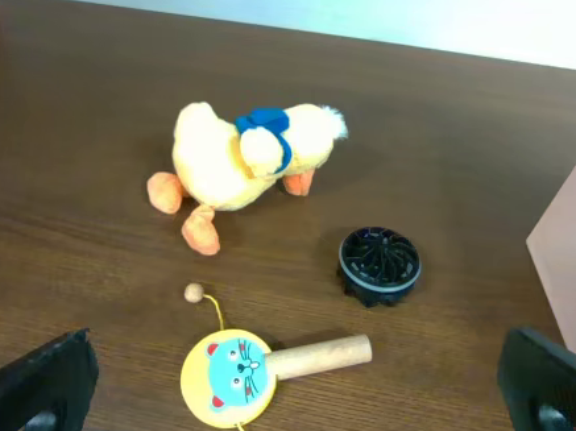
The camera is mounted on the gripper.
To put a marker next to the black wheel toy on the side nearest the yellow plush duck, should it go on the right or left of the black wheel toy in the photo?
left
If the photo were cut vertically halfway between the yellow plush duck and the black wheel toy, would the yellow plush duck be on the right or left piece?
left
